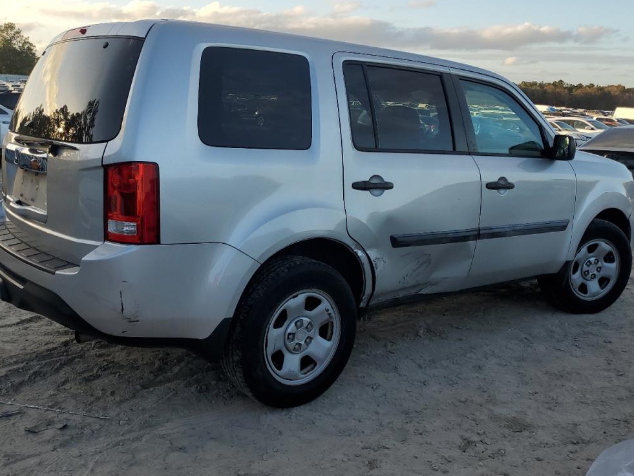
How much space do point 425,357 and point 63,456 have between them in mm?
2298

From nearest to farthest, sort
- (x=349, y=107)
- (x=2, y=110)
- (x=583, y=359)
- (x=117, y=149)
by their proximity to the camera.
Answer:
(x=117, y=149), (x=349, y=107), (x=583, y=359), (x=2, y=110)

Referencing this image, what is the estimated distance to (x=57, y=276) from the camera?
10.1 ft

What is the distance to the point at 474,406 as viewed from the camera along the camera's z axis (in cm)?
371

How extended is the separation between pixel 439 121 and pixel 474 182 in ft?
1.43

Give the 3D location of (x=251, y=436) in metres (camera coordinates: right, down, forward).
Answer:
(-0.32, 0.96, 3.27)

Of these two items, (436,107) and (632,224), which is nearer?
(436,107)

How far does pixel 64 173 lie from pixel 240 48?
1.04 meters

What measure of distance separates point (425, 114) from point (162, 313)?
2.07 meters

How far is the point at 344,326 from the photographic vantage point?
3629 millimetres

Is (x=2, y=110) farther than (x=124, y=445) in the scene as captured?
Yes

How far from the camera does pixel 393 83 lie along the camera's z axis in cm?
398

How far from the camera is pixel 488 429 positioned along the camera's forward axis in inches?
136

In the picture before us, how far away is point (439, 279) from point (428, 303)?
1.31 meters

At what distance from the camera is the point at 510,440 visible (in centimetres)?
336

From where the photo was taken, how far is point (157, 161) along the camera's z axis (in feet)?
9.47

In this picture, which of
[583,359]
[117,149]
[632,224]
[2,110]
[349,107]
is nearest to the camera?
[117,149]

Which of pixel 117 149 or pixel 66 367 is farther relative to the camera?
pixel 66 367

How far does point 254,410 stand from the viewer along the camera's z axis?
3539 mm

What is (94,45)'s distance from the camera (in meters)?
3.27

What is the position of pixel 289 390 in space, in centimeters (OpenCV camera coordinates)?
(-14, 78, 348)

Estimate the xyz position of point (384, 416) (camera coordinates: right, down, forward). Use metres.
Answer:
(0.35, 0.93, 3.55)

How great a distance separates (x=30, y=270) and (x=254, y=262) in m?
1.11
